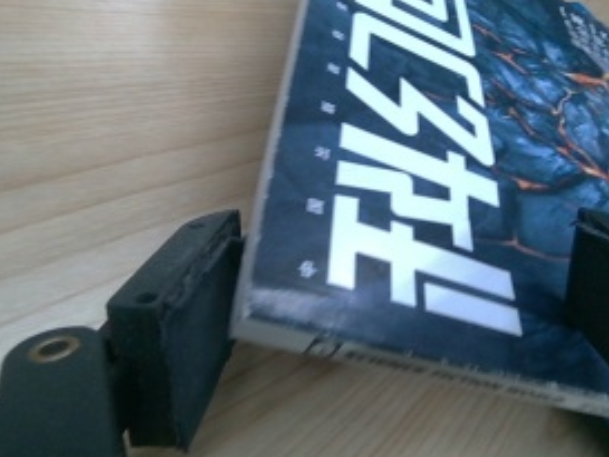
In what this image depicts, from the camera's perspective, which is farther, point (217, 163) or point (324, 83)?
point (217, 163)

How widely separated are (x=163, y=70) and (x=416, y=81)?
8.9 centimetres

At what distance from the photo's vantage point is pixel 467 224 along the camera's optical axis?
91mm

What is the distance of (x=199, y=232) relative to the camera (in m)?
0.086

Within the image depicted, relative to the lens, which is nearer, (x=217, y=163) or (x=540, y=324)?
(x=540, y=324)

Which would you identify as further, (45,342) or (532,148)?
(532,148)

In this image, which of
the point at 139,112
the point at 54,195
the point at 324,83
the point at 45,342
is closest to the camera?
the point at 45,342

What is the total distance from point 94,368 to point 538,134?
0.400ft

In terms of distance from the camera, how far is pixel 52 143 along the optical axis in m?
0.129

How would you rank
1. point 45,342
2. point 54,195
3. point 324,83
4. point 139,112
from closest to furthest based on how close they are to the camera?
point 45,342 → point 324,83 → point 54,195 → point 139,112

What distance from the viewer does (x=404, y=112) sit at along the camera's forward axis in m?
0.095

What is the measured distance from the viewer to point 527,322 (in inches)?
3.54

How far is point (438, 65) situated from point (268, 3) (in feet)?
0.357

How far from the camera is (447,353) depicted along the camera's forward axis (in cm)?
8.0

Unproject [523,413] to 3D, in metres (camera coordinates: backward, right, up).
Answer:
(-0.145, 0.068, -0.057)

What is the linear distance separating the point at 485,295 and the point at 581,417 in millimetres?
98

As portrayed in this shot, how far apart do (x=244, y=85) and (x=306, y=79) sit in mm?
84

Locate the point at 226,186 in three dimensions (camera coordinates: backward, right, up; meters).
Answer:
(-0.144, -0.022, 0.012)

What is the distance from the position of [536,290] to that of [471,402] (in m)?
0.070

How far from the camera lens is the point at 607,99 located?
16.5 centimetres

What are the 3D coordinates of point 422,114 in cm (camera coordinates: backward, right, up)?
(-9.7, 2.4, 2.3)

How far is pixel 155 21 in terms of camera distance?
0.166m

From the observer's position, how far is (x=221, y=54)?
0.562 feet
